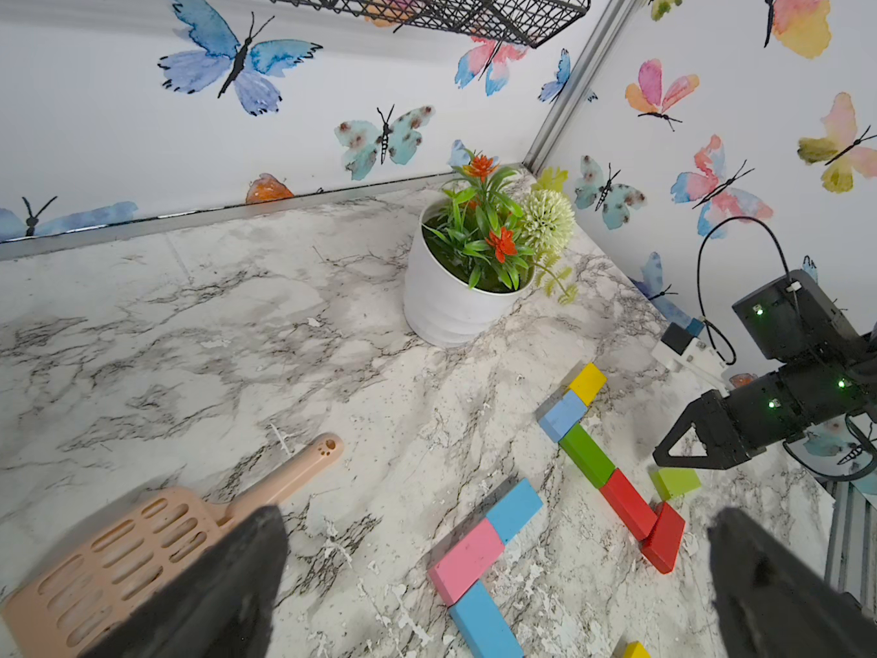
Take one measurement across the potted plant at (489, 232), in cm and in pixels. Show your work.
True span ≈ 15.8 cm
Opposite edges: (489, 158), (489, 326)
Span in the image = 326 - 158 = 168 px
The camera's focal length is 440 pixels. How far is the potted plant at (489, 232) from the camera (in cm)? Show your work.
Distance from the camera = focal length * true span / span in the image = 440 * 15.8 / 168 = 41.4 cm
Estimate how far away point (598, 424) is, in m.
0.524
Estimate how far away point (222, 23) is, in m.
0.375
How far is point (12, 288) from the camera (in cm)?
33.6
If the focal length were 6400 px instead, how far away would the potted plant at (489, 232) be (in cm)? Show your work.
Distance from the camera = focal length * true span / span in the image = 6400 * 15.8 / 168 = 601.9 cm
